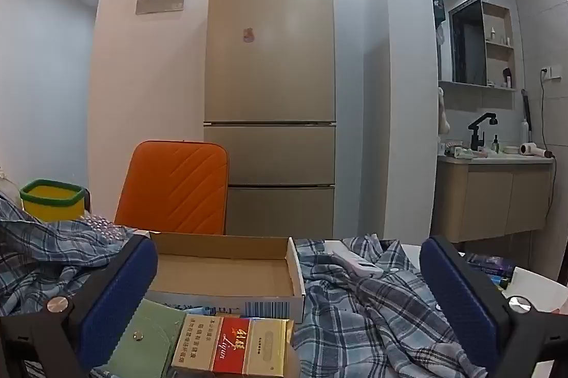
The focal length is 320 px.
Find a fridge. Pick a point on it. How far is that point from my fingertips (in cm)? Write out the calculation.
Where the fingertips would meet: at (292, 232), depth ~ 12.9 cm
Fridge: at (270, 30), depth ~ 119.1 cm
Forward = object depth - fingertip depth = 119.1 - 12.9 = 106.2 cm
Right of the fingertips ~ -7.6 cm
Down from the fingertips ~ -49.4 cm
Total distance = sqrt(forward**2 + right**2 + down**2) = sqrt(106.2**2 + (-7.6)**2 + (-49.4)**2) = 117.4 cm
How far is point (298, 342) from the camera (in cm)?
27.5
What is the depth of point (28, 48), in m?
2.152
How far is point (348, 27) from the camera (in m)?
1.709
